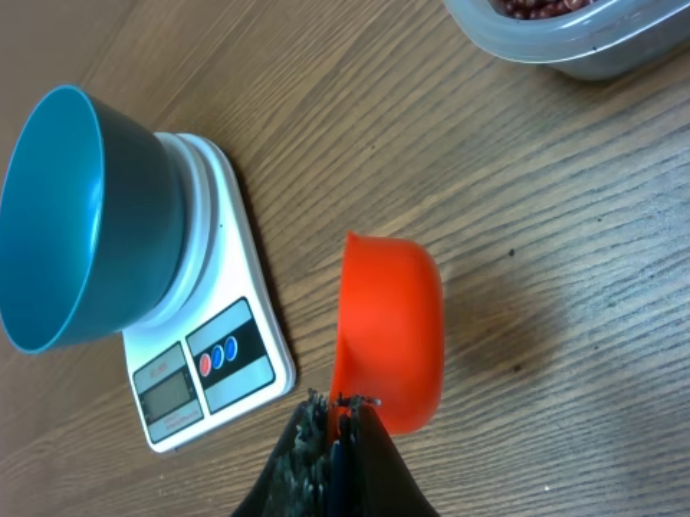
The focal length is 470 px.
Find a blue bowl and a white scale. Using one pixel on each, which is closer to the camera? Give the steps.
Blue bowl: at (82, 213), depth ≈ 36.7 cm
White scale: at (206, 351), depth ≈ 30.6 cm
Comparison: 30.6 < 36.7
Answer: white scale
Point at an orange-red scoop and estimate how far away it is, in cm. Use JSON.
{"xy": [388, 368], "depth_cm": 12.5}
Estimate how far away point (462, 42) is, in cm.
24.0
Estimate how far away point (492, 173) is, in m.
0.222
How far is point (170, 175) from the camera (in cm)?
28.9
